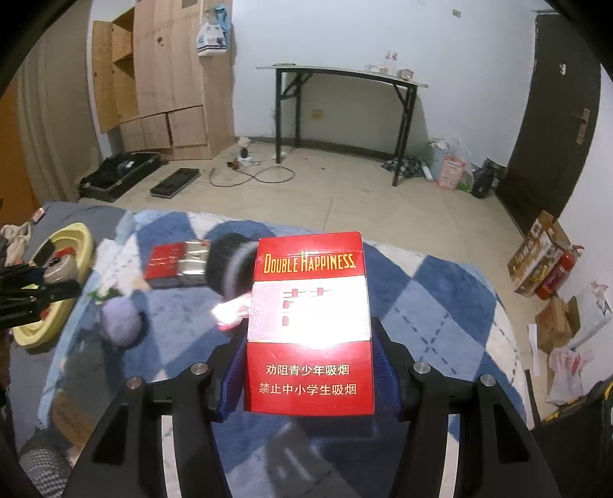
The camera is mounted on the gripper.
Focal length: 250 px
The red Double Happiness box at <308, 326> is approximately 52 millimetres in width.
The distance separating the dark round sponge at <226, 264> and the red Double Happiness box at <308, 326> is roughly 142 millimetres.
